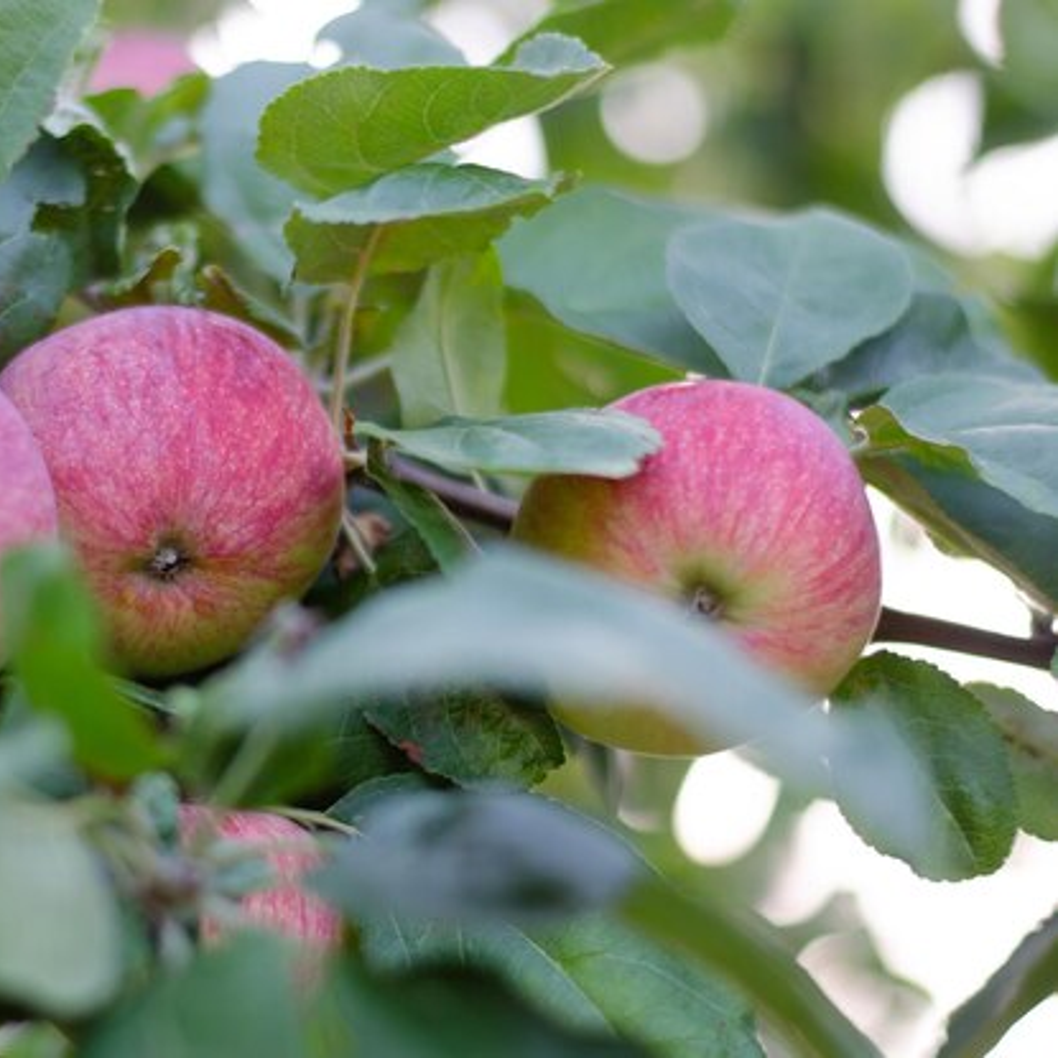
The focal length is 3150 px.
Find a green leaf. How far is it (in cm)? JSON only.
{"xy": [409, 110], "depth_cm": 61.0}
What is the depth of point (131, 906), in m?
0.50
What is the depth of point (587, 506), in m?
0.61
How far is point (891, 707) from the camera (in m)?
0.64
